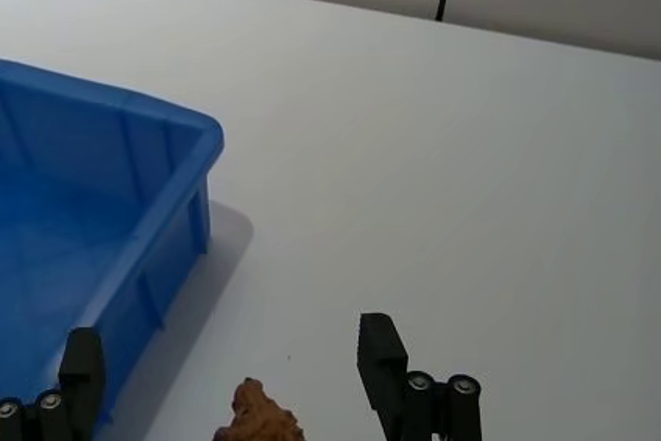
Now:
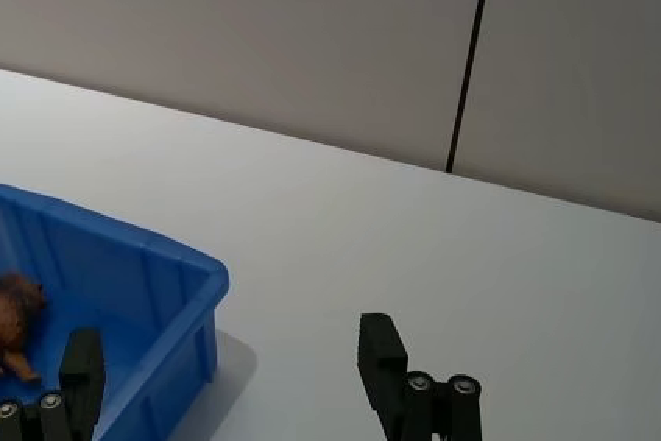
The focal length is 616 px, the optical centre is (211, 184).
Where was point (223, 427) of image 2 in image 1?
[223, 298]
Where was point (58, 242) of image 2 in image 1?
[18, 110]
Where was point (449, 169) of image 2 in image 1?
[440, 15]
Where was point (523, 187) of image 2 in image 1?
[516, 32]
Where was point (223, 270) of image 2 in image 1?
[217, 128]
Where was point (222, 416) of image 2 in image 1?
[220, 287]
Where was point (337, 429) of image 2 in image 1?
[344, 290]
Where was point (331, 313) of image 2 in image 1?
[326, 173]
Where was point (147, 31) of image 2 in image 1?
out of view
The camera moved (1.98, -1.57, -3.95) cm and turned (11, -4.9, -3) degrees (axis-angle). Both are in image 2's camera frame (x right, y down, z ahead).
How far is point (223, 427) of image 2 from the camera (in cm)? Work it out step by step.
Match in image 1: (223, 298)
Lens distortion: small
With the camera's turn undone = (223, 298) rotated by (-11, 4.9, 3) degrees = (269, 429)
Disparity in x = 269 - 223 = 46 px
Pixels from centre = 269 - 211 = 58 px
Depth = (focal length * move right - pixels from centre * move ahead) / disparity = (616 * 1.98 - 58 * (-3.95)) / 46 = (1219.68 - (-229.1)) / 46 = 1448.78 / 46 = 31.5 cm
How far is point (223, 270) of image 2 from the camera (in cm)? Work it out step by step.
Match in image 1: (217, 128)
Lens distortion: small
With the camera's turn undone = (217, 128) rotated by (-11, 4.9, 3) degrees = (270, 248)
Disparity in x = 270 - 223 = 47 px
Pixels from centre = 270 - 211 = 59 px
Depth = (focal length * move right - pixels from centre * move ahead) / disparity = (616 * 1.98 - 59 * (-3.95)) / 47 = (1219.68 - (-233.05)) / 47 = 1452.73 / 47 = 30.9 cm
